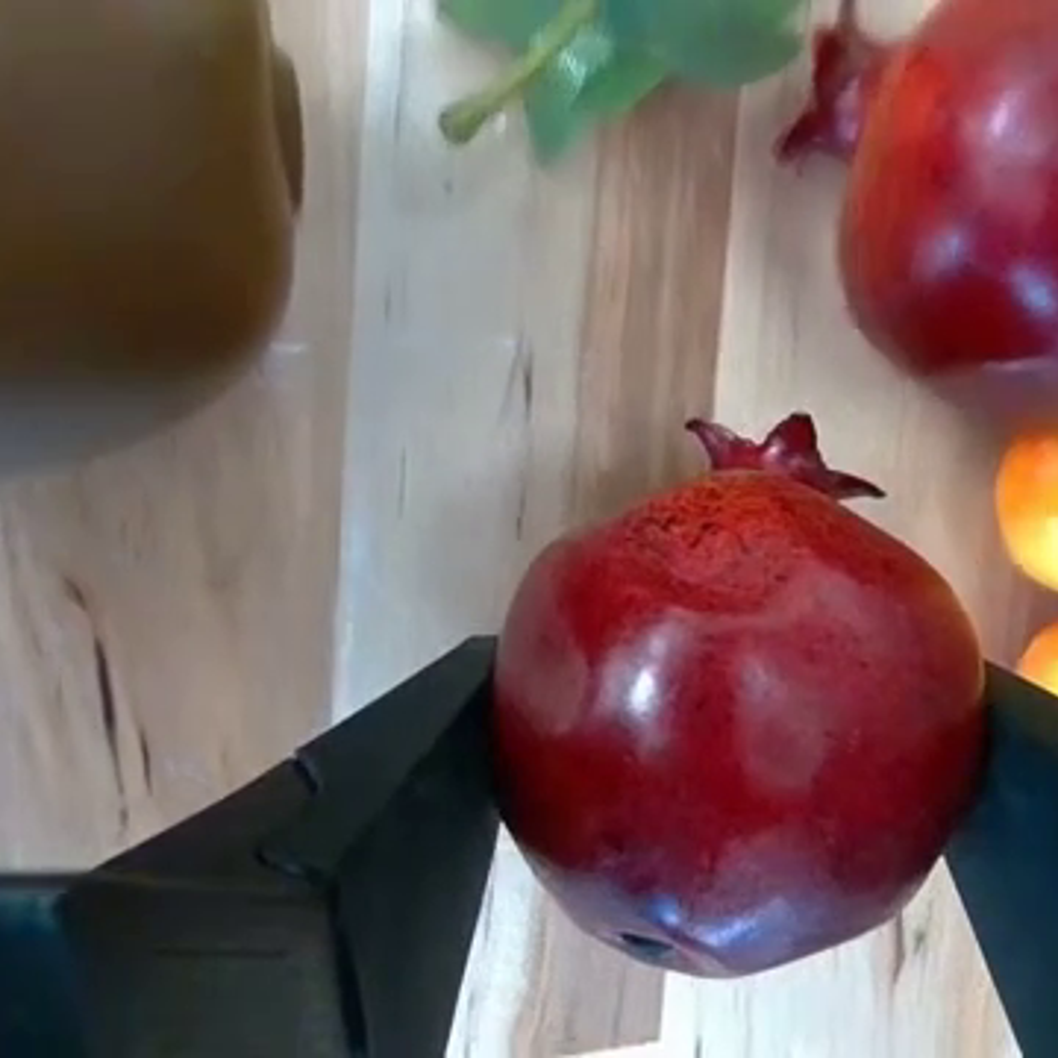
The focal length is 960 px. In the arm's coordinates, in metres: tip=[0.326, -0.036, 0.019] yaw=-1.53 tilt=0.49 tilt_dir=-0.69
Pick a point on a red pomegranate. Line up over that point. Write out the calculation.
Red pomegranate: at (736, 715)
Going straight down, the gripper lands at: (717, 703)
Gap right in the picture ≈ -0.011 m
Gap up in the picture ≈ 0.003 m
Picture right, in the arm's axes = (cos(yaw), sin(yaw)) = (cos(-1.53), sin(-1.53)) = (0.041, -0.999)
Picture up, in the arm's axes = (-sin(yaw), cos(yaw)) = (0.999, 0.041)
Move = gap right · picture right + gap up · picture up = -0.011 · (0.041, -0.999) + 0.003 · (0.999, 0.041) = (0.003, 0.011) m
Target = tip + move = (0.326, -0.036) + (0.003, 0.011) = (0.329, -0.025) m
Distance to move = √(0.003² + 0.011²) = 0.011 m
Lined up before moving (within 0.02 m)? 0.011 < 0.02, so yes
